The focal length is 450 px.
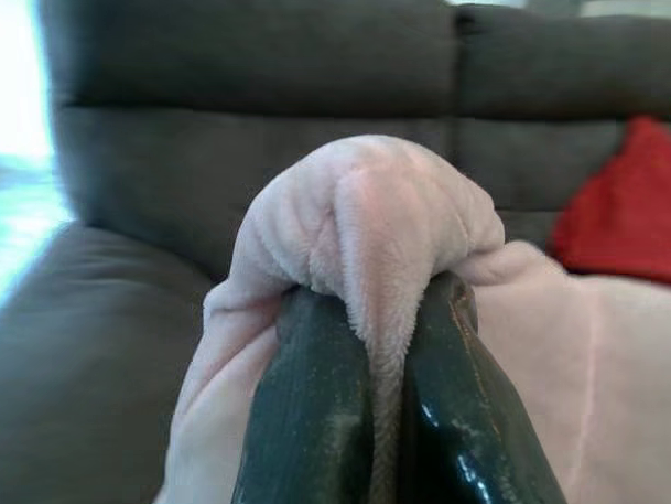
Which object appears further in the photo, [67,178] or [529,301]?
[67,178]

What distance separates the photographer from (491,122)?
34.39 inches

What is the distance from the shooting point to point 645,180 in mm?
888

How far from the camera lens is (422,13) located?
0.795 m

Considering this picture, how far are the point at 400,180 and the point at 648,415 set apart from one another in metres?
0.080

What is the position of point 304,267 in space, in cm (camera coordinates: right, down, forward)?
(-0.5, 0.3, 7.5)

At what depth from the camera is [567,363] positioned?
10.5 cm

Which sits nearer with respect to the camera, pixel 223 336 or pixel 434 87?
pixel 223 336

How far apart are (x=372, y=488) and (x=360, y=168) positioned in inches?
1.88

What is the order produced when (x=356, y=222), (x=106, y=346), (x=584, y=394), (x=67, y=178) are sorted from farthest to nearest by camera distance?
1. (x=67, y=178)
2. (x=106, y=346)
3. (x=584, y=394)
4. (x=356, y=222)

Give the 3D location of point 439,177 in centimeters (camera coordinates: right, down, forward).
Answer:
(1.9, -1.4, 8.3)

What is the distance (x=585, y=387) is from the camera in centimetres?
10.2

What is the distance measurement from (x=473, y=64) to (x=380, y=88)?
0.629 feet

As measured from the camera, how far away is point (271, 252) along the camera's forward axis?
0.277ft

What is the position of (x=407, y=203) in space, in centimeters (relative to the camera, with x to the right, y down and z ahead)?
(1.1, -0.8, 6.9)

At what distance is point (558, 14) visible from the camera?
86.6cm

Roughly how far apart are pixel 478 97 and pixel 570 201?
29.5 centimetres

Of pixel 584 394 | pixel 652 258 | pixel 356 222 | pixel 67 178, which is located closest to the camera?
pixel 356 222

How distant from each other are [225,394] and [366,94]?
77.1 centimetres

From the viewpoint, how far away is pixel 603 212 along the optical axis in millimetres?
880

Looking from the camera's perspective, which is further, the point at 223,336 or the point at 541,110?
the point at 541,110

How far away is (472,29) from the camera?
0.831 meters

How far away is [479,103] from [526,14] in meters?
0.187
